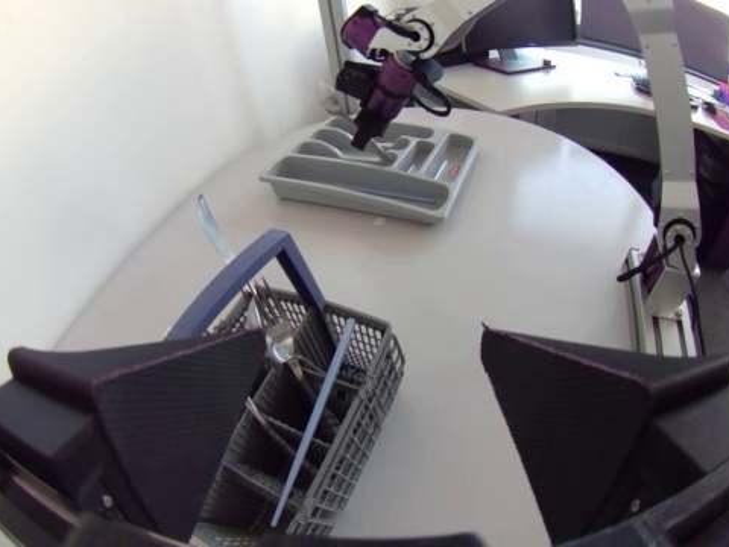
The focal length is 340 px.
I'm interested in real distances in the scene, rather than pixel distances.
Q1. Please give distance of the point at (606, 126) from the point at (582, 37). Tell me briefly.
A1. Around 0.788 meters.

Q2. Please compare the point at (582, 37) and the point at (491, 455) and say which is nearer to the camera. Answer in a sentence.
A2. I'd say the point at (491, 455).

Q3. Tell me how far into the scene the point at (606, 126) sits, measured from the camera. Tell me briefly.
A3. Estimated at 1.615 meters.

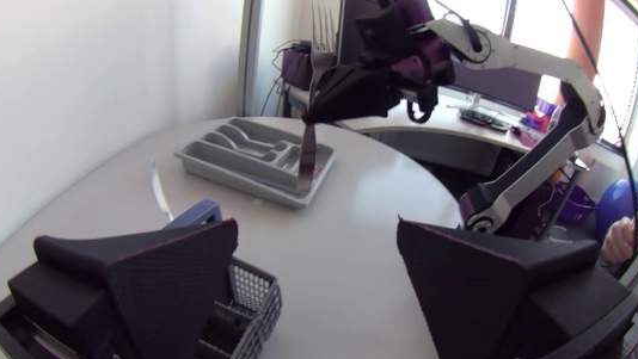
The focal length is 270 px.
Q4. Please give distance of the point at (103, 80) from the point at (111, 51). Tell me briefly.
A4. Around 0.084 meters.

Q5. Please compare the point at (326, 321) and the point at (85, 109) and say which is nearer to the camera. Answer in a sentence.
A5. I'd say the point at (326, 321).

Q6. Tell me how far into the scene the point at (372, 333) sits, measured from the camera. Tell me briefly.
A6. Estimated at 0.356 meters.

